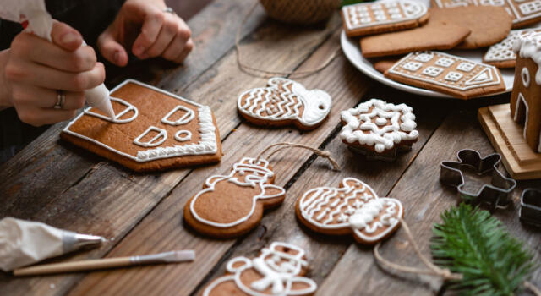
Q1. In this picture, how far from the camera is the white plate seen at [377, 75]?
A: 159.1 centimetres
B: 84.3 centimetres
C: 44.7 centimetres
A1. B

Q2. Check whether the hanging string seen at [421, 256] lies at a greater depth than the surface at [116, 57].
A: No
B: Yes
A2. A

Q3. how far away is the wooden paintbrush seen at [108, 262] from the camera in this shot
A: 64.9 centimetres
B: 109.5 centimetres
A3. A

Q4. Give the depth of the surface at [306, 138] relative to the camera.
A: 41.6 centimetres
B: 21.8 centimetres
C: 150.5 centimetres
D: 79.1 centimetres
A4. D

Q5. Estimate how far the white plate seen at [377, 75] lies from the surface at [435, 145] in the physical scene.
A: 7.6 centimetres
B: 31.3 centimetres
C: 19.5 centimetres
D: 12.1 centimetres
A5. D

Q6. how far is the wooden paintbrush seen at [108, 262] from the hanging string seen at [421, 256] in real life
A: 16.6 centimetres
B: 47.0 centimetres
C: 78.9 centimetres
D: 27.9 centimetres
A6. D

